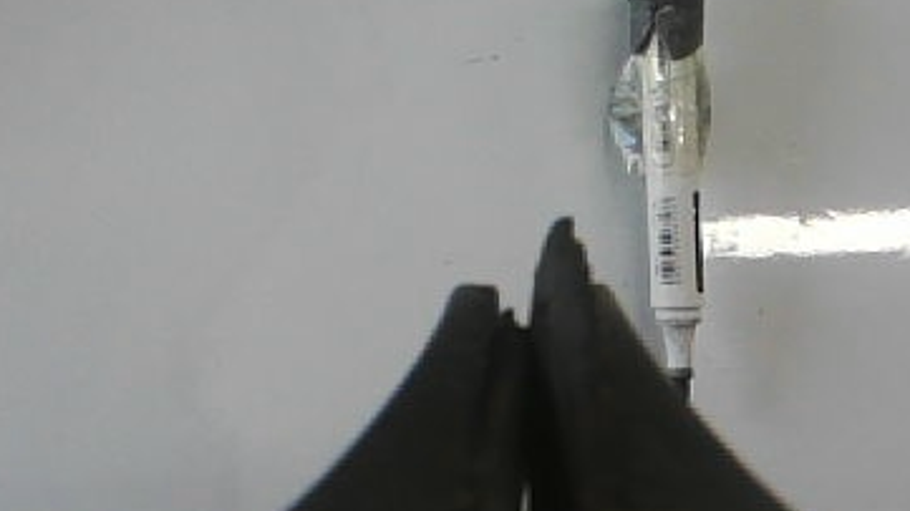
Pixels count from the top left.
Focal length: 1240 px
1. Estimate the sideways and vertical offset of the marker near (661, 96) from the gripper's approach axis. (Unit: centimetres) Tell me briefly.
Go 3.9 cm to the right and 5.0 cm down.
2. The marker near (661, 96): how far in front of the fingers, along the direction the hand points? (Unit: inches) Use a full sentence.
The fingertips would come level with the marker near (661, 96) after a forward move of 8.9 in.
